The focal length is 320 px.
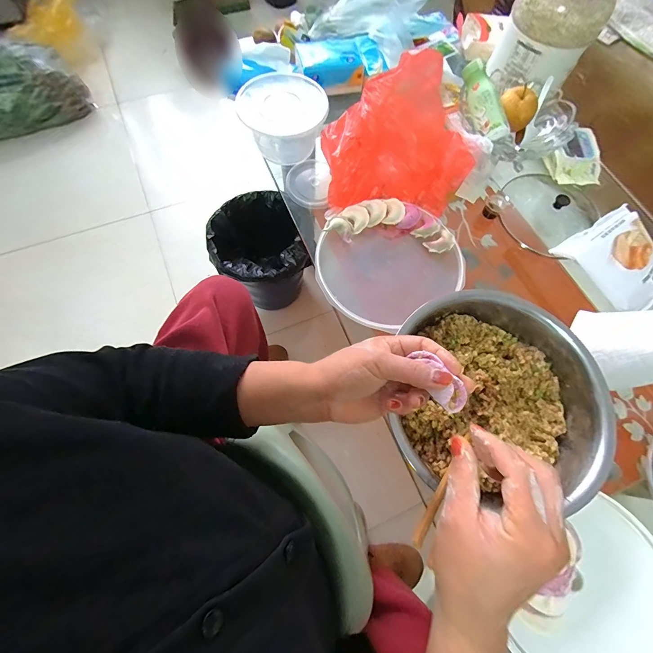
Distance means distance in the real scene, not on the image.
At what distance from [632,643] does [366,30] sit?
1.113 metres

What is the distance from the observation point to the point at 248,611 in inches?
7.87

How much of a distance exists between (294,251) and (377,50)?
0.468 meters

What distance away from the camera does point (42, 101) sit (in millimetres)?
1060

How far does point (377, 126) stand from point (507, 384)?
0.472 meters

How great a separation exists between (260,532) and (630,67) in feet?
4.711

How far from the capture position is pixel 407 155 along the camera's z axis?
565 millimetres

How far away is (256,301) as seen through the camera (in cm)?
92.6

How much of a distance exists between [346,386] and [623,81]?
4.296 feet

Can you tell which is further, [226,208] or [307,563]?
[226,208]

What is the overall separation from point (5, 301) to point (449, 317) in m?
1.278

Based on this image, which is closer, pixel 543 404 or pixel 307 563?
pixel 307 563

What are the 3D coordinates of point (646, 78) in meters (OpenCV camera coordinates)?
(0.889, -0.689, 0.878)

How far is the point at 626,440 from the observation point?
0.616 meters

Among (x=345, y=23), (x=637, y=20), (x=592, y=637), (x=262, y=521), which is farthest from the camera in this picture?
(x=637, y=20)

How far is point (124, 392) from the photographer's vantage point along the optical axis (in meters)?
0.276

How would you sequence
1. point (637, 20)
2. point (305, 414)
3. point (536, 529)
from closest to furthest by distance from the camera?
point (536, 529)
point (305, 414)
point (637, 20)

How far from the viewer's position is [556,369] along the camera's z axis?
1.541 feet

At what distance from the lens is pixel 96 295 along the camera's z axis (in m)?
1.024

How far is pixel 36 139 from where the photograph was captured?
3.506 ft

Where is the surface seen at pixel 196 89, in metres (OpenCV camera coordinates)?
(-0.615, -1.122, 1.496)

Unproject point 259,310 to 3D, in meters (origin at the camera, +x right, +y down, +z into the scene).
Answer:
(-0.204, -0.050, 0.958)
